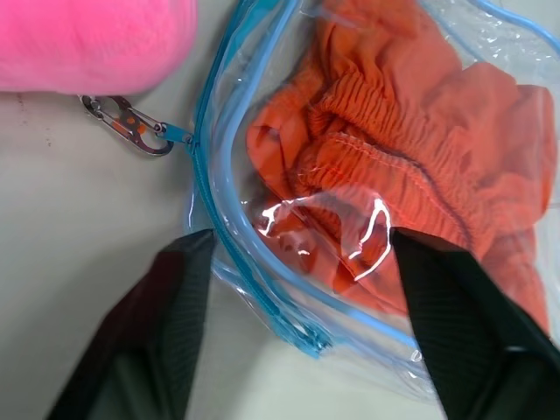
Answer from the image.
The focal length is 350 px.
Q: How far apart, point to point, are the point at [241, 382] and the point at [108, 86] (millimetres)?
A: About 110 mm, straight-line.
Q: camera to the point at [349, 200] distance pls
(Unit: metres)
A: Its depth is about 0.123 m.
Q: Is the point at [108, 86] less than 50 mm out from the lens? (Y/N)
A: N
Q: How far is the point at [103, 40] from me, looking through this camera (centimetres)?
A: 8.6 cm, roughly.
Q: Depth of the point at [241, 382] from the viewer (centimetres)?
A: 12.3 cm or so.
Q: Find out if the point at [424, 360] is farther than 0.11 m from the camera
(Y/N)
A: N
